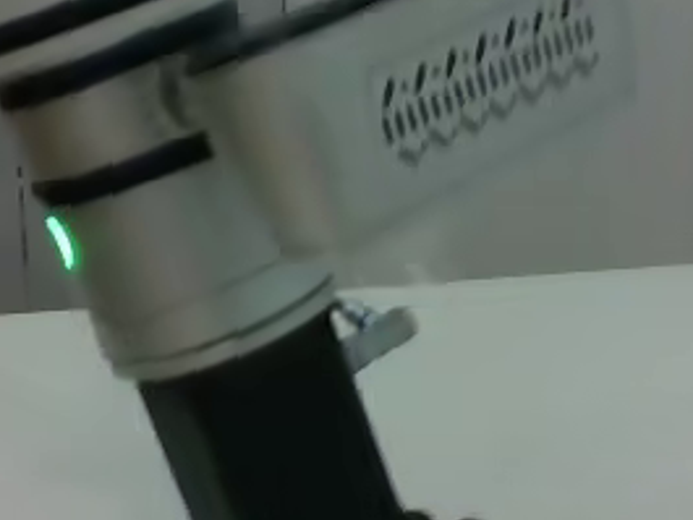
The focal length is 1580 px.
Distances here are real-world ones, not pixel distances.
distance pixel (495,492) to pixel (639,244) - 66.4 centimetres
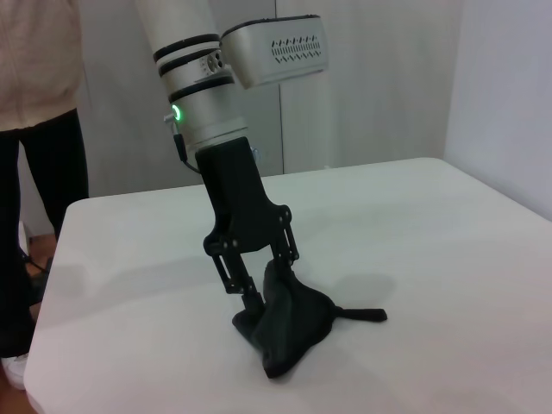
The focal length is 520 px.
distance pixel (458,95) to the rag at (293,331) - 55.1 centimetres
